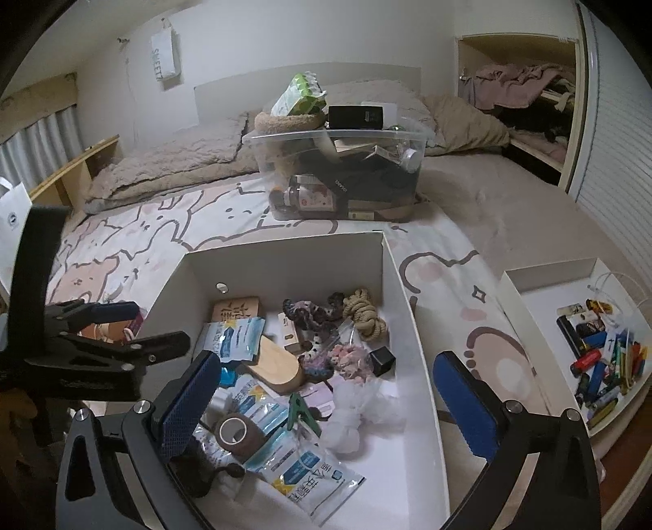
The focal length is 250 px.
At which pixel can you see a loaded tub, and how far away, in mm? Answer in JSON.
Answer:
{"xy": [342, 171], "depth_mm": 466}

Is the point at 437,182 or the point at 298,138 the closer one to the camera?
the point at 298,138

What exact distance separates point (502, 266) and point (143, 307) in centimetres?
67.7

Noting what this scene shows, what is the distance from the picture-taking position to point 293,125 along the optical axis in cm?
40.4

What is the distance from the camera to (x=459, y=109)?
82.1 centimetres

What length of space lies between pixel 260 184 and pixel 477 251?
1.988ft

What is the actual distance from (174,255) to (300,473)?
1.674ft

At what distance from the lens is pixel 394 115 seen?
0.457 meters

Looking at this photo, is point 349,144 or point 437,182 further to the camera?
point 437,182

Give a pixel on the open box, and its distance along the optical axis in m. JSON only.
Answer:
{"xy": [285, 261], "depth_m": 0.314}

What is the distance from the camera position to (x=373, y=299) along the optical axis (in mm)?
342

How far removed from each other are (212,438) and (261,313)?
0.617 feet

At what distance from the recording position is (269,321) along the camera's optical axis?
1.143 ft

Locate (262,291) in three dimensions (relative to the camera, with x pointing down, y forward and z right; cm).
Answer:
(1.5, 34.5, -9.2)

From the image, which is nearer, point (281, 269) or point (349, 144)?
point (281, 269)

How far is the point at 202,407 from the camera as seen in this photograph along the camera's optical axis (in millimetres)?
82

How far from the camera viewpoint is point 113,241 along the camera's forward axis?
0.595 m

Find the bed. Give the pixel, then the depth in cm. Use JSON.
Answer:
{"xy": [489, 192], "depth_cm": 59.0}

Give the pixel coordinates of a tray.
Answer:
(550, 273)

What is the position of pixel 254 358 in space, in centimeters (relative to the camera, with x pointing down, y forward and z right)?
(9.1, 27.5, -8.6)

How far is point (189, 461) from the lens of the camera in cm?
17.0
